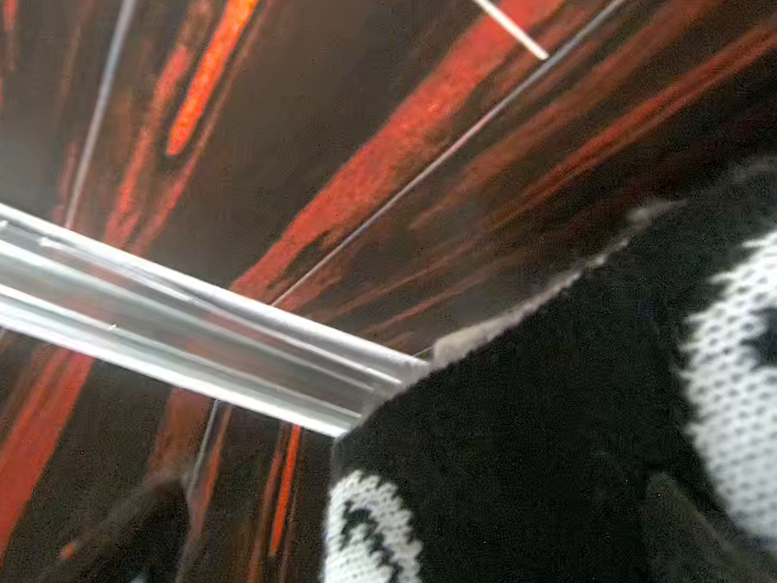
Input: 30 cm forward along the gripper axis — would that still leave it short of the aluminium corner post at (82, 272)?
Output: no
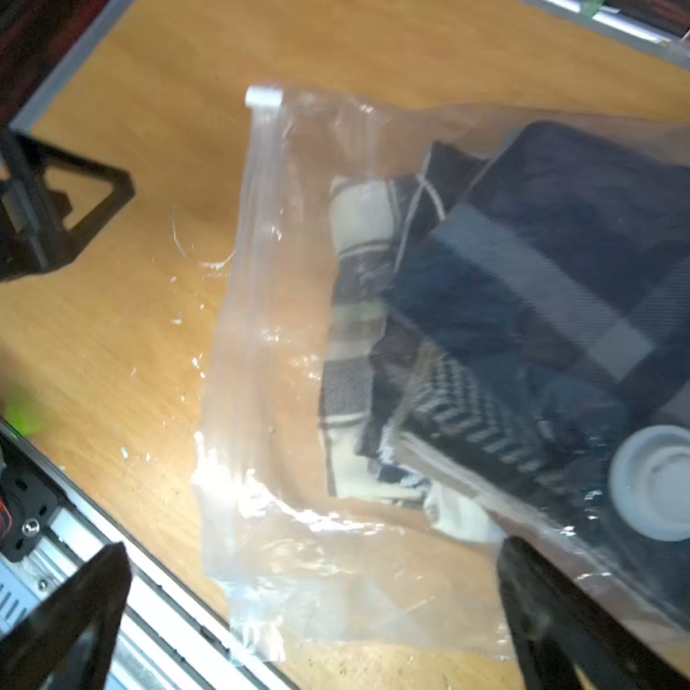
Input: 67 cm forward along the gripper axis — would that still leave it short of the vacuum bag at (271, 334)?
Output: no
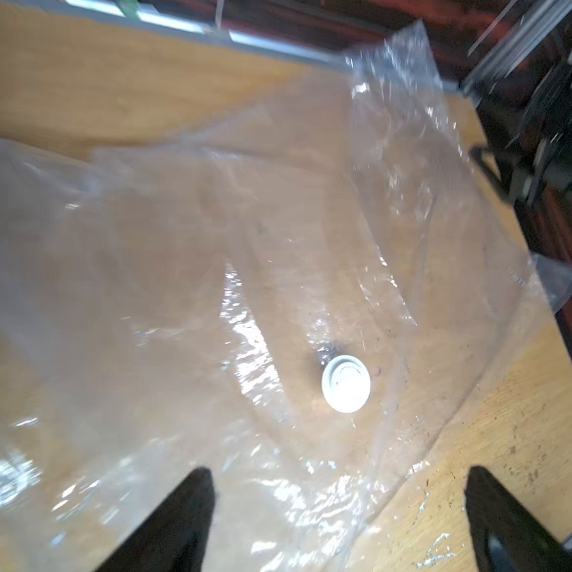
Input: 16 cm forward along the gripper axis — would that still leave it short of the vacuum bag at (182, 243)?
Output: yes
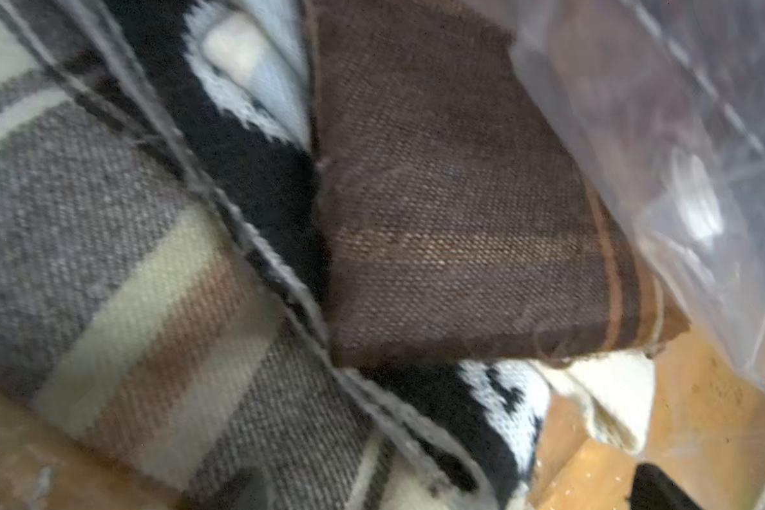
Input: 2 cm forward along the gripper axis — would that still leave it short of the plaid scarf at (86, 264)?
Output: yes
